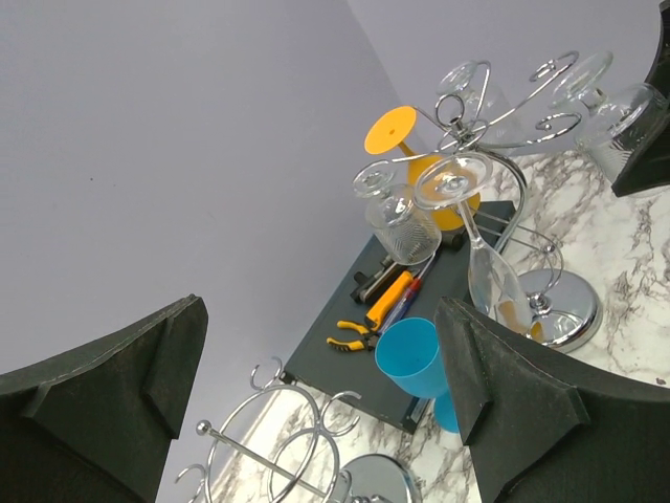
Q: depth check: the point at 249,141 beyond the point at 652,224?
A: yes
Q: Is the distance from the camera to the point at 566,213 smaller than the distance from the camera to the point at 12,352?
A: no
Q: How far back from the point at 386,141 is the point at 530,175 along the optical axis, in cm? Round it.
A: 33cm
